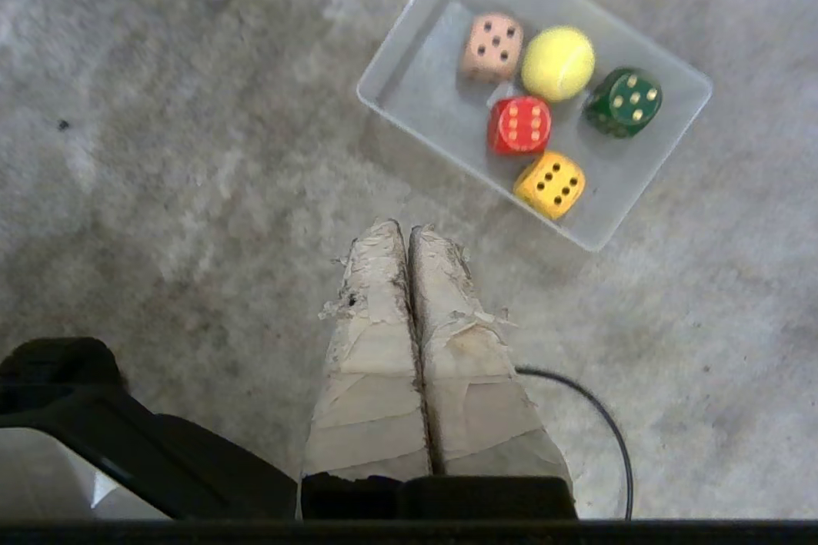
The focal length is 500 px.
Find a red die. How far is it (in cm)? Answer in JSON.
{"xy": [519, 125], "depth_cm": 44.9}
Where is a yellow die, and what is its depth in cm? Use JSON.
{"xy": [549, 184], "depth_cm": 45.2}
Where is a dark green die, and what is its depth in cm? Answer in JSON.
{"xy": [624, 101], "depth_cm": 44.0}
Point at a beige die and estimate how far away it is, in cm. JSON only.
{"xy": [491, 45], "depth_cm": 44.2}
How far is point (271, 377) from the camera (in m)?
0.540
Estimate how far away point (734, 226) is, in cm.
50.2
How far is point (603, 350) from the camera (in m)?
0.521
